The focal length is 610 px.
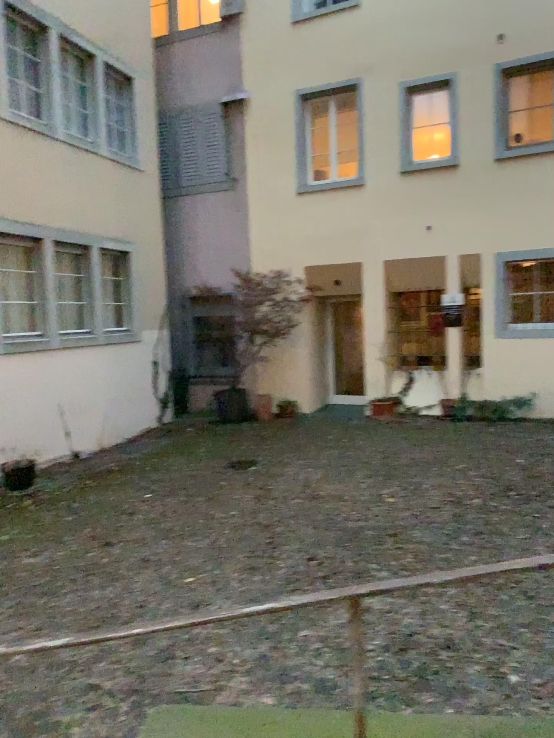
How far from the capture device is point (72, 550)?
4703 mm

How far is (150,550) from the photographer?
468cm

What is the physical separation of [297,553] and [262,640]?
1.21 metres

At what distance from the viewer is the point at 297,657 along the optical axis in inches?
121

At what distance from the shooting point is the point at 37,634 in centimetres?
348

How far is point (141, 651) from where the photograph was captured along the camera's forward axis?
3.29m

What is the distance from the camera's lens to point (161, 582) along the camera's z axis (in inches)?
163

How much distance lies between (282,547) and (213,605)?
3.26 feet

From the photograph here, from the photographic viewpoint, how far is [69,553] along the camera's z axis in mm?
4648

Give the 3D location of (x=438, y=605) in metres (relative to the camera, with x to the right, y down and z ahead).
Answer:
(0.93, 1.41, 3.51)

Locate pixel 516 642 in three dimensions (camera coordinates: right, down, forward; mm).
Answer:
(1212, 1421, 3080)

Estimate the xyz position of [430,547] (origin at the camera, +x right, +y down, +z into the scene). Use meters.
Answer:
(1.12, 1.35, 4.43)

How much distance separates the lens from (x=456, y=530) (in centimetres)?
474

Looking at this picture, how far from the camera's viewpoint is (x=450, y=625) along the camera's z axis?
327 cm
